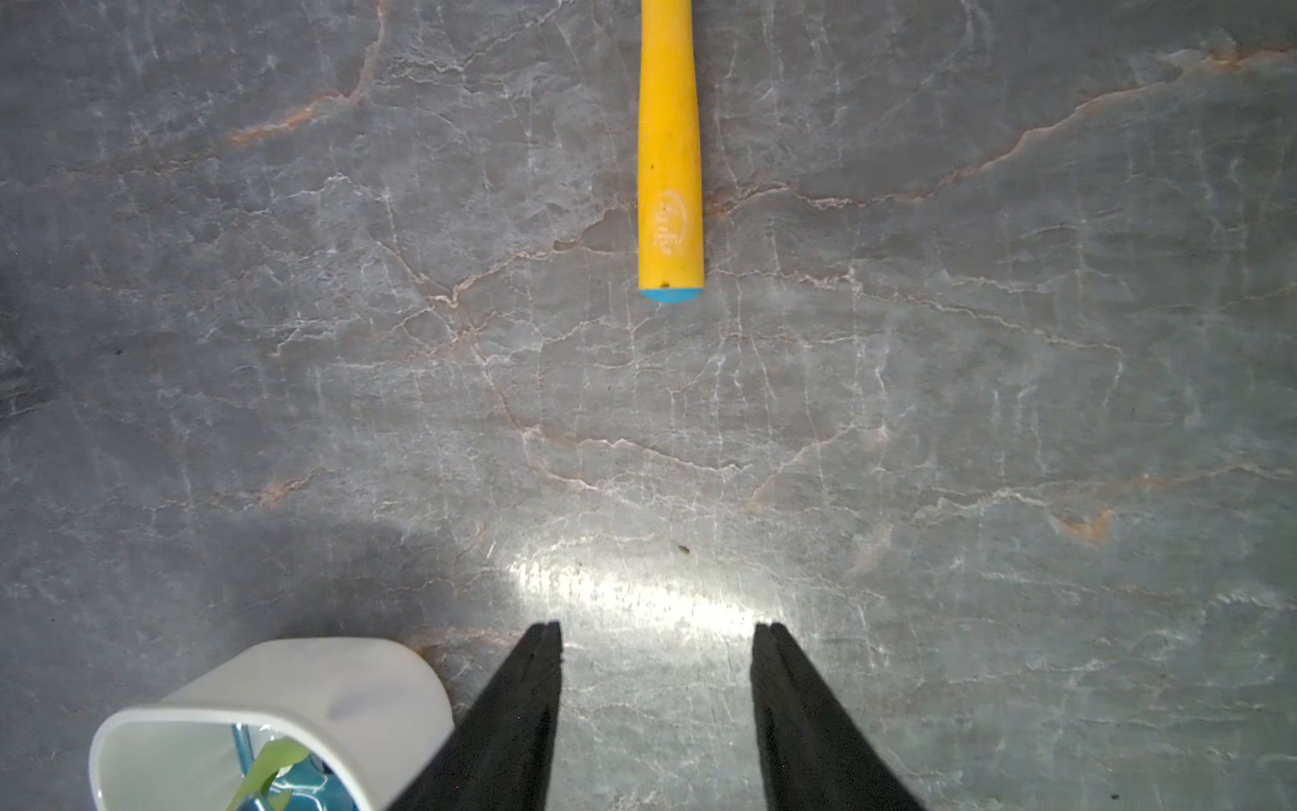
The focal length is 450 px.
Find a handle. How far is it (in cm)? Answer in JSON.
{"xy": [669, 88], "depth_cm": 15.4}
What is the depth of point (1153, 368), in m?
0.159
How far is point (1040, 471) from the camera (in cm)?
17.2
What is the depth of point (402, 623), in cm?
24.7
